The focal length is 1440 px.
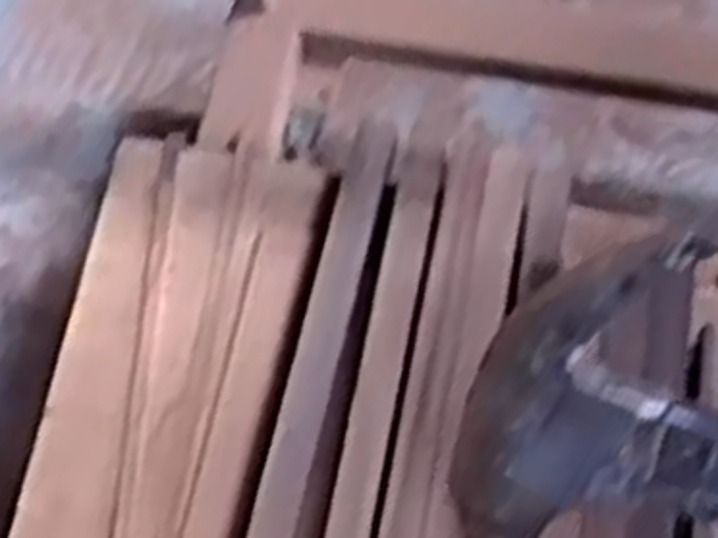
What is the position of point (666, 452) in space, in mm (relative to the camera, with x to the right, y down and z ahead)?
(80, 48, 370)

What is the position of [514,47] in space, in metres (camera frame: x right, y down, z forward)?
(0.124, -0.177, 1.150)

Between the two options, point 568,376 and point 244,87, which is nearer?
point 568,376

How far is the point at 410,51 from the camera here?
1164 millimetres

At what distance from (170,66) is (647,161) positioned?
458 millimetres

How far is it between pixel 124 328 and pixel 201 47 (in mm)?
425

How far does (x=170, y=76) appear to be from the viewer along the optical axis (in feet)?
4.524

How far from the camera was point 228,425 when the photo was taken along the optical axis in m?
1.006

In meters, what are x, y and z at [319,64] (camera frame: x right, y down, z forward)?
(-0.032, -0.165, 1.170)

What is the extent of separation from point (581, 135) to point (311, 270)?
379 millimetres

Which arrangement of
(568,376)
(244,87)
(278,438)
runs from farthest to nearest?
(244,87), (278,438), (568,376)

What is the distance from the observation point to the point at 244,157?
1.143 metres

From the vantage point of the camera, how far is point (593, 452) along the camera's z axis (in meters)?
0.370

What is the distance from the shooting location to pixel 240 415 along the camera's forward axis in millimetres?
1010

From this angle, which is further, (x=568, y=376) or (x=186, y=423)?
(x=186, y=423)

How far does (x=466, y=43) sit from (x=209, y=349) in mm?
331

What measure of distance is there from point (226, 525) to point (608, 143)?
0.544 meters

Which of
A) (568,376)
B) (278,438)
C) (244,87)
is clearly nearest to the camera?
(568,376)

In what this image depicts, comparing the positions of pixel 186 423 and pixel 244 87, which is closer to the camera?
pixel 186 423

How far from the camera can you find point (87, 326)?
41.63 inches

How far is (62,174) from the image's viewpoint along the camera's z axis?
1324 mm

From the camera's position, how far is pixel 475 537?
378 mm

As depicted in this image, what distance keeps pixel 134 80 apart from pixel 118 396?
41.4 centimetres
